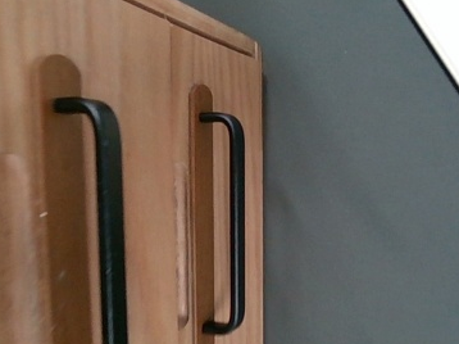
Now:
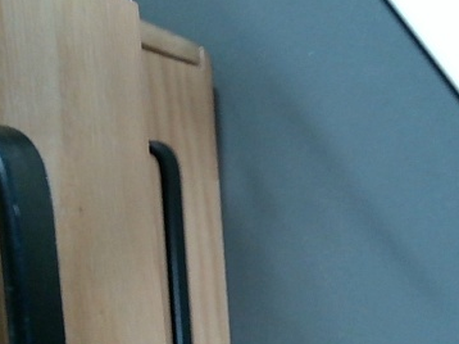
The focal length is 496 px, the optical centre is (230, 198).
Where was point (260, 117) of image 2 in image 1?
[299, 102]
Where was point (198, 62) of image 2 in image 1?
[253, 54]
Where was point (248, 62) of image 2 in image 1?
[292, 56]
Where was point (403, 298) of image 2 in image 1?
[405, 252]
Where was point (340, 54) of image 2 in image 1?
[368, 54]
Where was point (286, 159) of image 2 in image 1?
[318, 137]
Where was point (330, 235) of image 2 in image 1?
[350, 200]
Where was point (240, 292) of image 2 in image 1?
[273, 243]
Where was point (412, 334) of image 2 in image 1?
[410, 281]
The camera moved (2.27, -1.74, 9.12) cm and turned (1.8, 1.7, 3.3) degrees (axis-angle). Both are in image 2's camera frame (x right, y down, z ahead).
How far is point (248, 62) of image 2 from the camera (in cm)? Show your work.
In image 1: (292, 56)
Lens distortion: small
Without the rotation = (292, 56) rotated by (-1.8, -1.7, -3.3) degrees = (269, 70)
Parallax in x = 269 - 248 = 21 px
Pixels from centre = 269 - 230 = 39 px
Depth = (focal length * move right - pixels from centre * move ahead) / parallax = (496 * 2.27 - 39 * 9.12) / 21 = (1125.92 - 355.68) / 21 = 770.24 / 21 = 36.7 cm
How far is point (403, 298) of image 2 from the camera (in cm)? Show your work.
In image 1: (405, 252)
Lens distortion: small
Without the rotation = (405, 252) rotated by (-1.8, -1.7, -3.3) degrees = (392, 257)
Parallax in y = 257 - 298 = -41 px
Pixels from centre = 257 - 198 = 59 px
Depth = (focal length * move down - pixels from centre * move ahead) / parallax = (496 * (-1.74) - 59 * 9.12) / (-41) = (-863.04 - 538.08) / (-41) = -1401.12 / (-41) = 34.2 cm
